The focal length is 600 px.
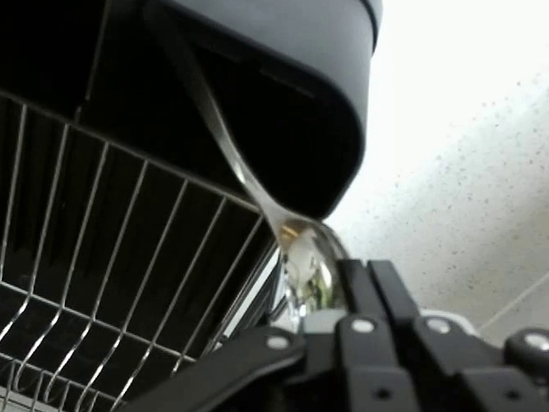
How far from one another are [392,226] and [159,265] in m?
0.180

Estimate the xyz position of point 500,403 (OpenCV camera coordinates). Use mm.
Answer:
(35, 31, 95)

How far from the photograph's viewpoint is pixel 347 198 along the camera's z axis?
0.458m

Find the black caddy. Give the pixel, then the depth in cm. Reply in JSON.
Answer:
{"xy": [265, 6], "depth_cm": 21.8}

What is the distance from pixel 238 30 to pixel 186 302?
0.274 m

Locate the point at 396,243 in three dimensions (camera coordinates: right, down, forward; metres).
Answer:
(0.096, 0.030, 0.476)

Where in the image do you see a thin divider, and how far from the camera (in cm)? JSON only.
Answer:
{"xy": [96, 56], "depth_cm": 21.4}

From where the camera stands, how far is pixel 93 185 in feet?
1.222

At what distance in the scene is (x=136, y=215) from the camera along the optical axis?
1.258ft

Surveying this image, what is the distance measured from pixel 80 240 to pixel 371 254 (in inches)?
8.89

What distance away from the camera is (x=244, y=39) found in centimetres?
19.3

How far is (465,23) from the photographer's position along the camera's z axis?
0.369m

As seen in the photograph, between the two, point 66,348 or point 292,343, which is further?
point 66,348

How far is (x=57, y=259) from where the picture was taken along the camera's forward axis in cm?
42.2

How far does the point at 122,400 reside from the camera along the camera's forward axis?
51.0 cm

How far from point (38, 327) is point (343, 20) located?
355 mm

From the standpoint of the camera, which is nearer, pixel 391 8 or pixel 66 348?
pixel 391 8

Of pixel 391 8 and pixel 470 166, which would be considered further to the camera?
pixel 470 166

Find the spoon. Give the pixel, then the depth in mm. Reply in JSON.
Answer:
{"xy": [311, 266], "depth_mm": 173}

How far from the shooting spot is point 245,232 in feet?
1.248
